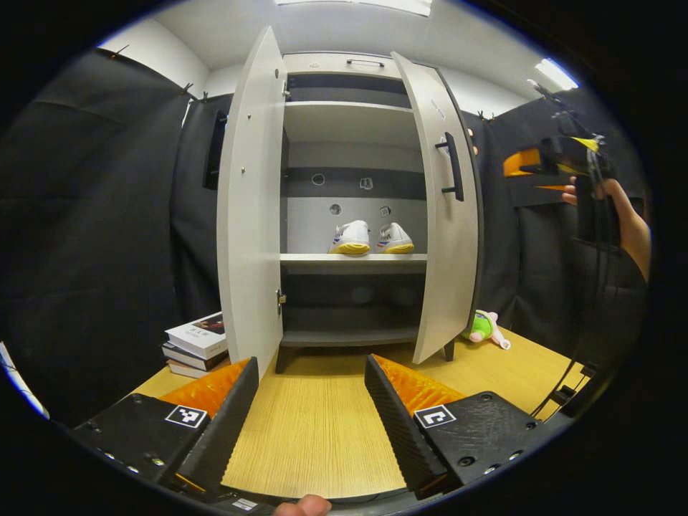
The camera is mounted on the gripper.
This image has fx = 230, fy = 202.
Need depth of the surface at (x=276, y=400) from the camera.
378 mm

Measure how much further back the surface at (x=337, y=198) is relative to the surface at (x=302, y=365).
221 mm

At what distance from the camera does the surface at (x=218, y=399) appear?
79 mm

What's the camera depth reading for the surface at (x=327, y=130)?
615 mm

